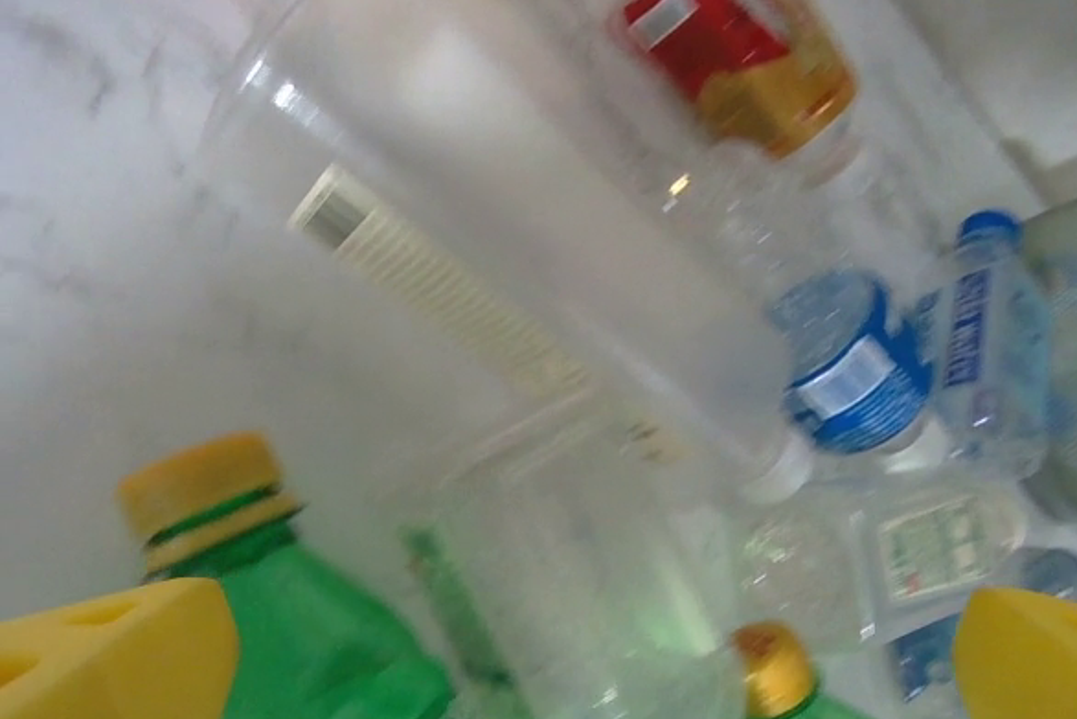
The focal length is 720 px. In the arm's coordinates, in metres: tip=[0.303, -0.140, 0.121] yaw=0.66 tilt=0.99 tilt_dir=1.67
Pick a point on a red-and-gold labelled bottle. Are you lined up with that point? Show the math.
Red-and-gold labelled bottle: pixel (728, 28)
Where the gripper would land if it went straight down: (385, 609)
Gap right in the picture ≈ 0.115 m
Gap up in the picture ≈ 0.209 m
Picture right, in the arm's axes = (cos(yaw), sin(yaw)) = (cos(0.66), sin(0.66)) = (0.790, 0.613)
Picture up, in the arm's axes = (-sin(yaw), cos(yaw)) = (-0.613, 0.790)
Move = gap right * picture right + gap up * picture up = 0.115 * (0.790, 0.613) + 0.209 * (-0.613, 0.790) = (-0.037, 0.236) m
New position = tip + move = (0.303, -0.140) + (-0.037, 0.236) = (0.266, 0.096) m
Distance to move = sqrt((-0.037)^2 + 0.236^2) = 0.239 m
Lined up (within 0.02 m)? 0.239 >= 0.02, so no
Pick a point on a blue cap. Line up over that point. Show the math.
Blue cap: pixel (986, 221)
Where the gripper would land if it went straight down: (385, 609)
Gap right in the picture ≈ 0.343 m
Gap up in the picture ≈ 0.214 m
Picture right, in the arm's axes = (cos(yaw), sin(yaw)) = (cos(0.66), sin(0.66)) = (0.790, 0.613)
Picture up, in the arm's axes = (-sin(yaw), cos(yaw)) = (-0.613, 0.790)
Move = gap right * picture right + gap up * picture up = 0.343 * (0.790, 0.613) + 0.214 * (-0.613, 0.790) = (0.140, 0.379) m
New position = tip + move = (0.303, -0.140) + (0.140, 0.379) = (0.443, 0.239) m
Distance to move = sqrt(0.140^2 + 0.379^2) = 0.404 m
Lined up before moving (within 0.02 m)? 0.404 >= 0.02, so no
